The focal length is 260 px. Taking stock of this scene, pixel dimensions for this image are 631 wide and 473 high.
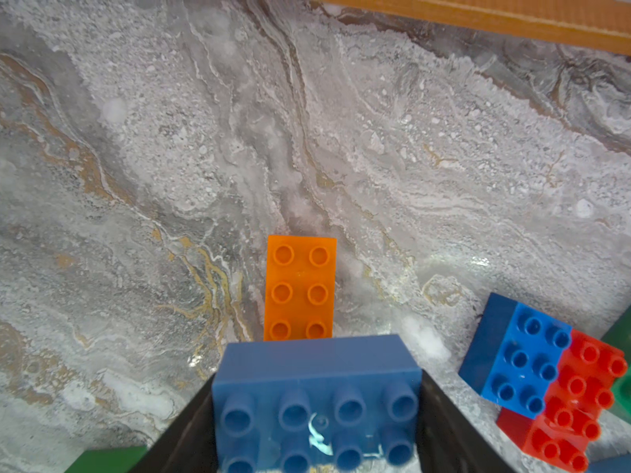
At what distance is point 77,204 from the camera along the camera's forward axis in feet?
0.44

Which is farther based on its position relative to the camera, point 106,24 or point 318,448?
point 106,24

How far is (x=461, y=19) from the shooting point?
119mm

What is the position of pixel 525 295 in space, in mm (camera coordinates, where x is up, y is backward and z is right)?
(-31, -148, 119)

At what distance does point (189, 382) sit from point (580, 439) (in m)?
0.20

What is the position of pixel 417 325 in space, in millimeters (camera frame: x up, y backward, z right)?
(-46, -146, 56)

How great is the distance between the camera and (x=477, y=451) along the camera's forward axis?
6.0 cm

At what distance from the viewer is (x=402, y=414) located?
0.270 ft

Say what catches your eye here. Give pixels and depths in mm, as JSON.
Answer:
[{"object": "orange brick", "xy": [299, 287], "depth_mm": 121}]

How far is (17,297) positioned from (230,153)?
126 millimetres

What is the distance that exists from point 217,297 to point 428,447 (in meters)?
0.11

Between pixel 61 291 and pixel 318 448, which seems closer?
pixel 318 448

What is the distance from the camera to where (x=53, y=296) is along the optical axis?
13.6 cm

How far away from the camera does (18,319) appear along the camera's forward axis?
0.14 m

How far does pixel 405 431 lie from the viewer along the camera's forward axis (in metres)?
0.09

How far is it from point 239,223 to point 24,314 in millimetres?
115

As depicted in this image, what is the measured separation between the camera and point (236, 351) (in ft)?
0.30
